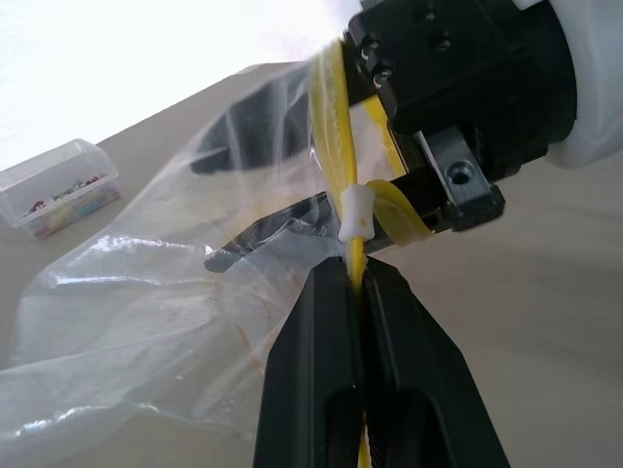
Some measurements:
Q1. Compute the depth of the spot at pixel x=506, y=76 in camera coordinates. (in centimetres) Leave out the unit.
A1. 9.0

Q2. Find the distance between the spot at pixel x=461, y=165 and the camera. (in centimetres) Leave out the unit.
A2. 9.8

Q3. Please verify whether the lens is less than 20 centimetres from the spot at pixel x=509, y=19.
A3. Yes.

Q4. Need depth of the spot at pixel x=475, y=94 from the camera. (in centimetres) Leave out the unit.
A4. 9.2

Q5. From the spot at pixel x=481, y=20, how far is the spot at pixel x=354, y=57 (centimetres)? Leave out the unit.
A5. 3.2

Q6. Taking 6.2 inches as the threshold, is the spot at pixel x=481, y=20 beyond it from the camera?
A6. No.

